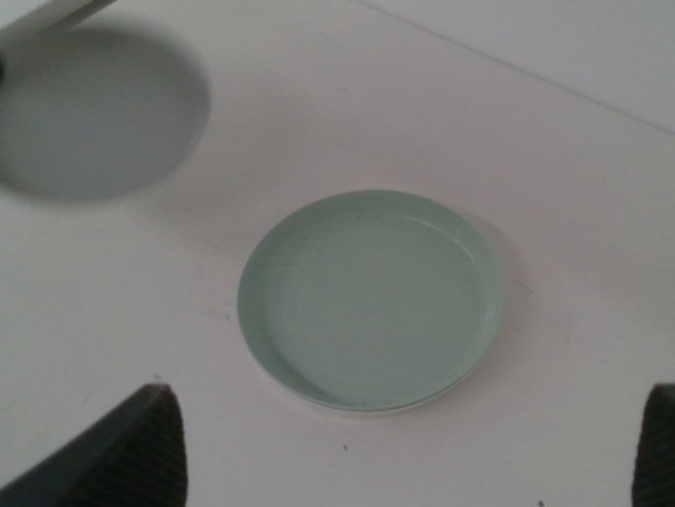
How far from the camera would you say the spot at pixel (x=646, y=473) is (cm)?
11.3 centimeters
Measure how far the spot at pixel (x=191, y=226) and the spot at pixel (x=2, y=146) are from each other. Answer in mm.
146 millimeters
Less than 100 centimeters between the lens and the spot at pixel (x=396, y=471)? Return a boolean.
true
